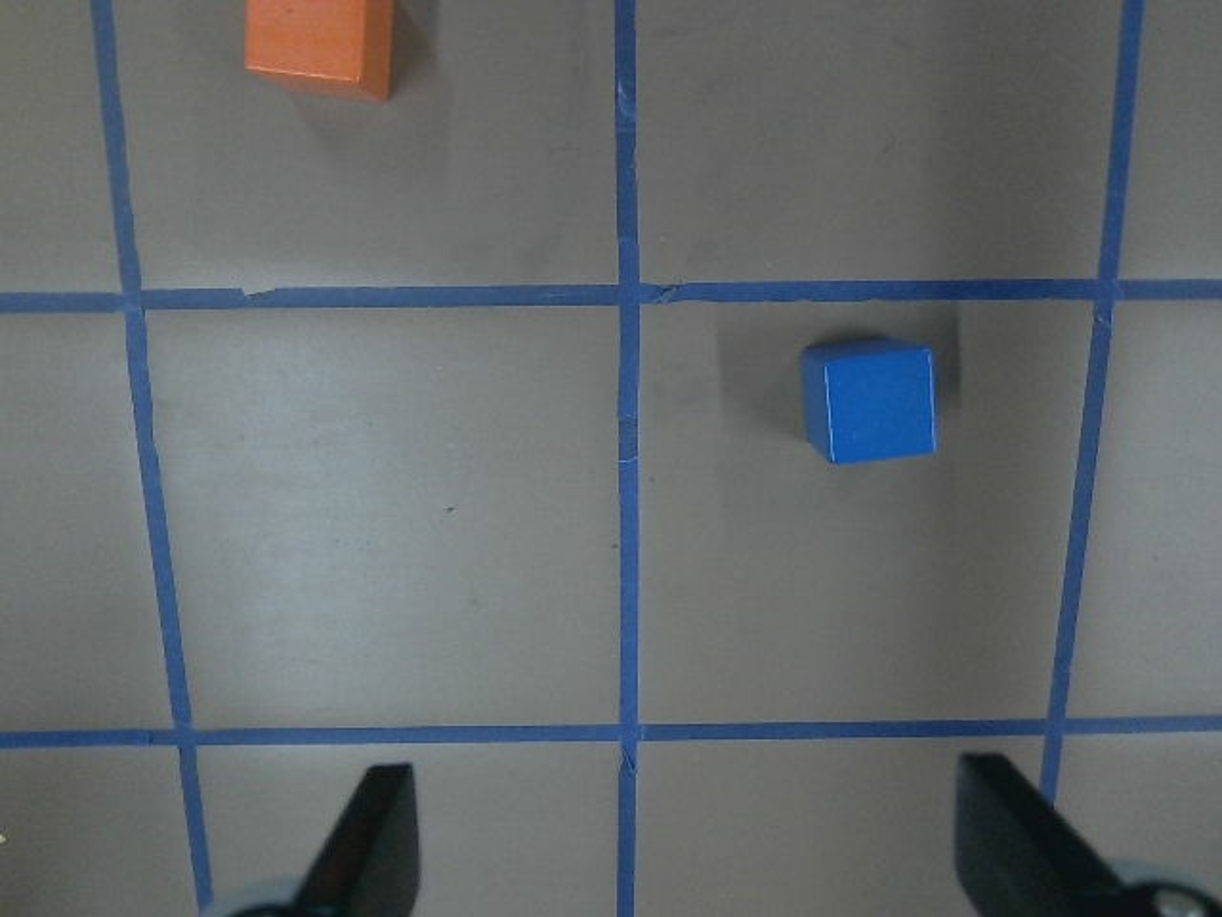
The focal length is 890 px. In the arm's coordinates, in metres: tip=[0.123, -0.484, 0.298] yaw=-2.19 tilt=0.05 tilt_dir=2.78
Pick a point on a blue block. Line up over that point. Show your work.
Blue block: at (867, 390)
Going straight down, the gripper lands at: (634, 482)
Offset right in the image: about 0.105 m
Offset up in the image: about 0.049 m
Image right, in the arm's axes = (cos(yaw), sin(yaw)) = (cos(-2.19), sin(-2.19)) = (-0.580, -0.814)
Image up, in the arm's axes = (-sin(yaw), cos(yaw)) = (0.814, -0.580)
Move = offset right * image right + offset up * image up = 0.105 * (-0.580, -0.814) + 0.049 * (0.814, -0.580) = (-0.021, -0.114) m
New position = tip + move = (0.123, -0.484) + (-0.021, -0.114) = (0.102, -0.598) m
Distance to move = sqrt((-0.021)^2 + (-0.114)^2) = 0.116 m
Lined up to begin with (within 0.02 m)? 0.116 >= 0.02, so no
